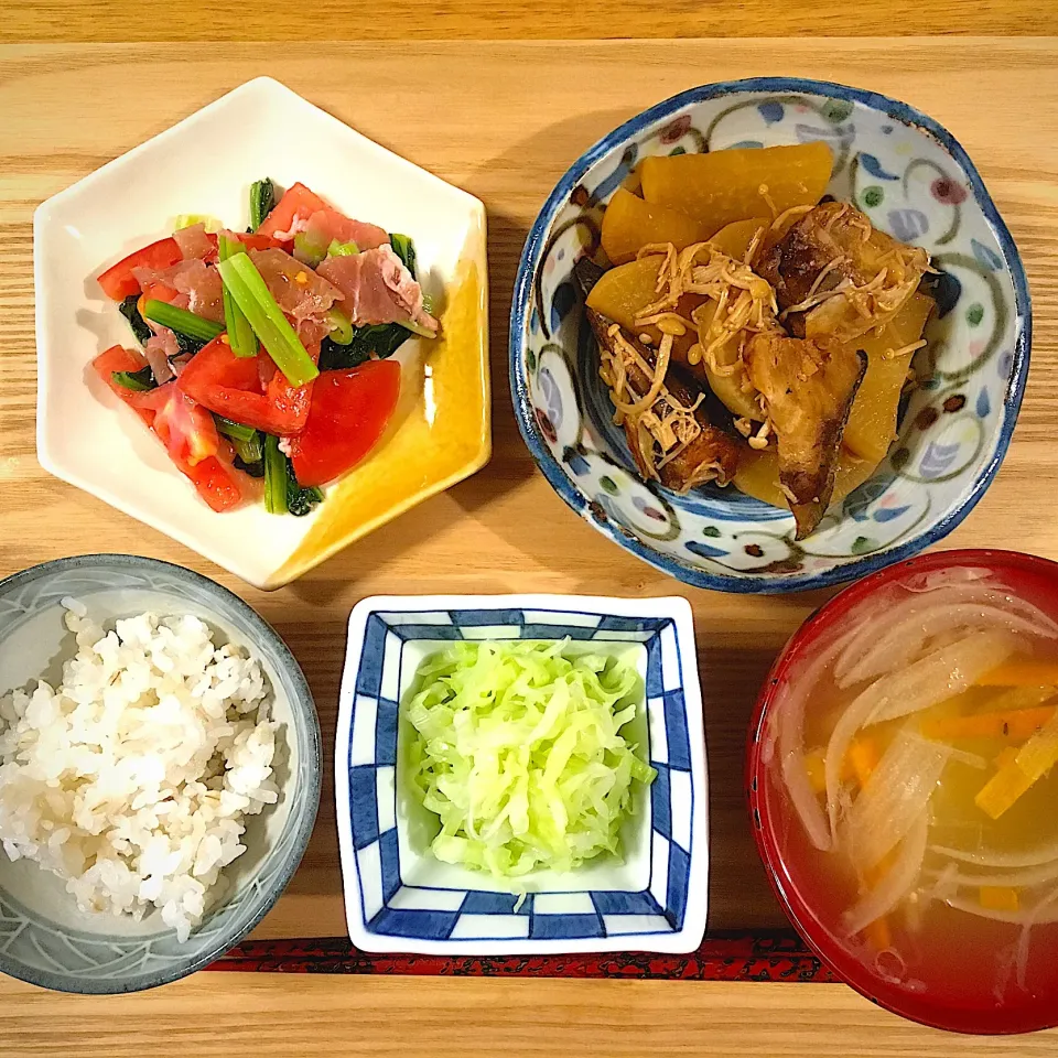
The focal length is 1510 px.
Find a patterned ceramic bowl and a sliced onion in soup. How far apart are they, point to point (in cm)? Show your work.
Patterned ceramic bowl: pixel (934, 412), depth: about 39.7 cm
Sliced onion in soup: pixel (913, 695), depth: about 37.9 cm
Difference in the image plane: about 7.3 cm
Depth difference = 39.7 - 37.9 = 1.8 cm
Total distance = sqrt(difference in the image plane^2 + depth difference^2) = sqrt(7.3^2 + 1.8^2) = 7.5 cm
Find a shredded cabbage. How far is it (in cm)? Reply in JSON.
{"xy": [525, 754], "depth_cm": 39.1}
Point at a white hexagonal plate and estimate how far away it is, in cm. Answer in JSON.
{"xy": [219, 192], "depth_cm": 44.1}
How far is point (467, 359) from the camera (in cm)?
42.3
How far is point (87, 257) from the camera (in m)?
0.43
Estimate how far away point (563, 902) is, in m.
0.39
